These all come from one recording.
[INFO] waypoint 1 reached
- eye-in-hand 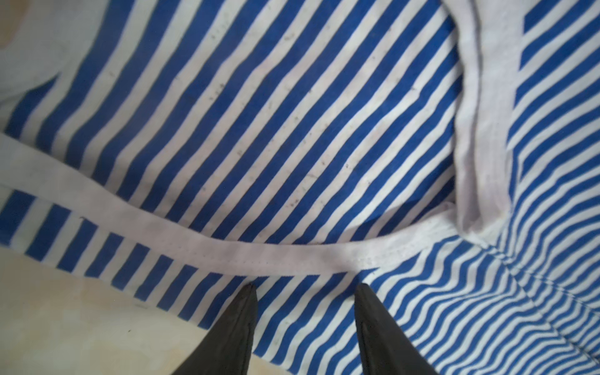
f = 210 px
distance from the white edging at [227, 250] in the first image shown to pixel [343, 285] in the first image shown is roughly 5.6 cm
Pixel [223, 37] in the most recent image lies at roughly 7.1 cm from the camera.
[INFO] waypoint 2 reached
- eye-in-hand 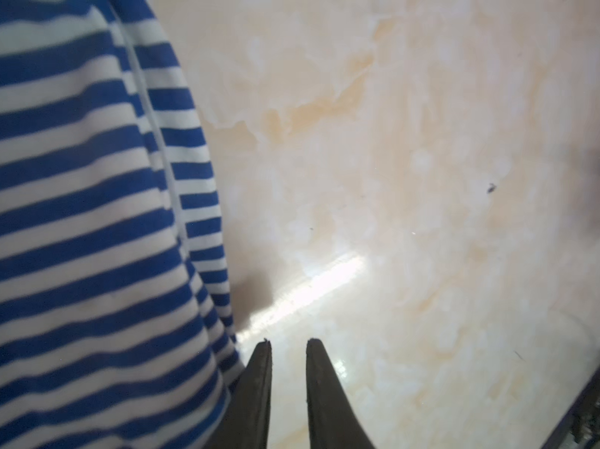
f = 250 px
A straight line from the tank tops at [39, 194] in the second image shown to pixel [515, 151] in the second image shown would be 24.7 cm long.
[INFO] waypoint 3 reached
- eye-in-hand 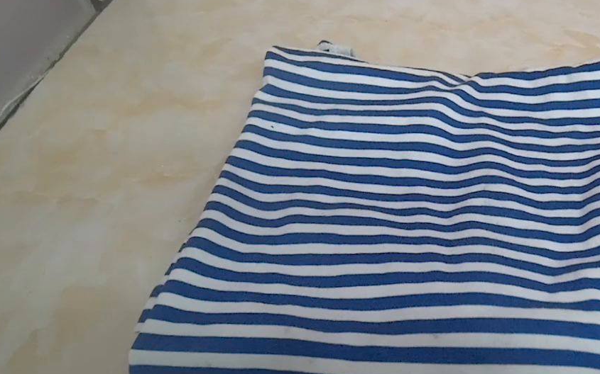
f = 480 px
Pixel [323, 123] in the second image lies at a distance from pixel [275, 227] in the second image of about 4.5 cm.
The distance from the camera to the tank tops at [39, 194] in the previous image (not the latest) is 5.7 cm.
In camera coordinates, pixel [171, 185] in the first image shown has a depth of 8.4 cm.
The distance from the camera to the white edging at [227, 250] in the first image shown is 9.1 cm.
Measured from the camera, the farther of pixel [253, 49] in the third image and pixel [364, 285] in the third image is pixel [253, 49] in the third image.
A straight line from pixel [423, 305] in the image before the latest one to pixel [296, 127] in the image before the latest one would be 13.4 cm long.
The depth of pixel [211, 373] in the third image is 19.2 cm.
